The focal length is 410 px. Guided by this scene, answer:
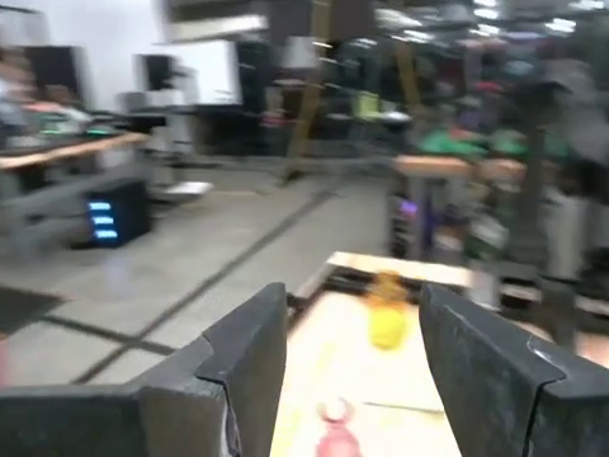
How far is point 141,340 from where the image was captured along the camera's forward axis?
2219 millimetres

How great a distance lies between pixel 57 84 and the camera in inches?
163.98

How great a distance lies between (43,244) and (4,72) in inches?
55.81

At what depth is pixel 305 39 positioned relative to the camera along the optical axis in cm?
474.0

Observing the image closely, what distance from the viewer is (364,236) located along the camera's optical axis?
133.59 inches

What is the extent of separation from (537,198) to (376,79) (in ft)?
14.37

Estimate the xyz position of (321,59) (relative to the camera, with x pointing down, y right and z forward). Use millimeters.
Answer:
(-1954, 201, 4743)

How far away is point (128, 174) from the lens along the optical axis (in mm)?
3662

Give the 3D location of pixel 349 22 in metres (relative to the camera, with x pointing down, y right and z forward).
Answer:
(-2.335, 0.513, 4.641)

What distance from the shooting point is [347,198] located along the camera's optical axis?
4.35 m

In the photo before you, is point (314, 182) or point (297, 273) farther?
point (314, 182)

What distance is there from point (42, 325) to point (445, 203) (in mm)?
2582

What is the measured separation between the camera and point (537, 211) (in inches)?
25.90

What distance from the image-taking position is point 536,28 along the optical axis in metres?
3.48

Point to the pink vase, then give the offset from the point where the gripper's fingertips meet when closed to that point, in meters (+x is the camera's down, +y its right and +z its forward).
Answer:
(335, 436), offset (0.193, 0.019, 0.309)

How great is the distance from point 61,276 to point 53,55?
7.983 feet

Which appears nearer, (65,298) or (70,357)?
(70,357)

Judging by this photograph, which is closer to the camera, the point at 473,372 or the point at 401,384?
the point at 473,372
